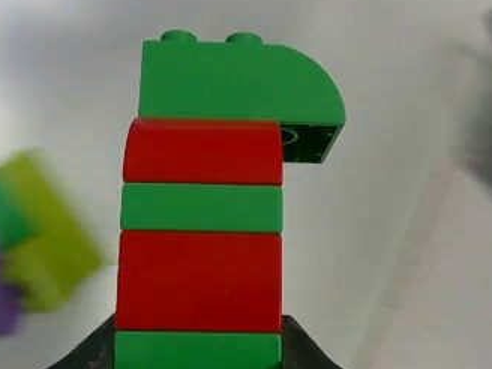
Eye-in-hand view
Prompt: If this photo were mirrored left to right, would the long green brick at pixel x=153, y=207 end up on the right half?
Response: yes

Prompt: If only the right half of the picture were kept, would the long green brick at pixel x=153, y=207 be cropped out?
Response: yes

